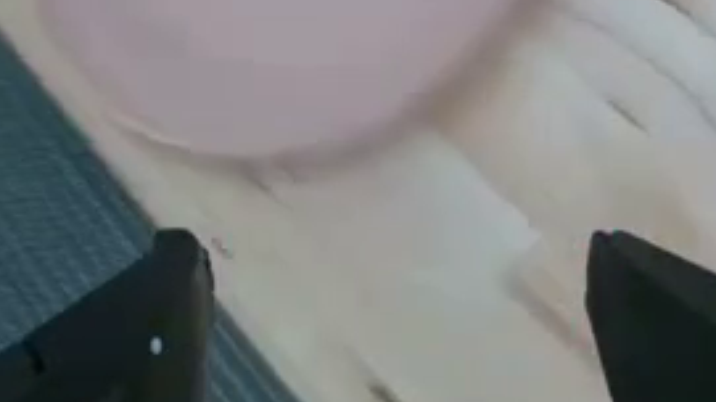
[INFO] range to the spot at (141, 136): 31 centimetres
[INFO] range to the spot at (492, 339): 28 centimetres
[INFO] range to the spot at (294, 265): 30 centimetres
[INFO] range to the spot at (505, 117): 28 centimetres
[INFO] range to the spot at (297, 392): 29 centimetres
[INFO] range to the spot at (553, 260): 27 centimetres
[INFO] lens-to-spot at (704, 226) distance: 26 centimetres
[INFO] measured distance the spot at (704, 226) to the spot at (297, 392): 14 centimetres
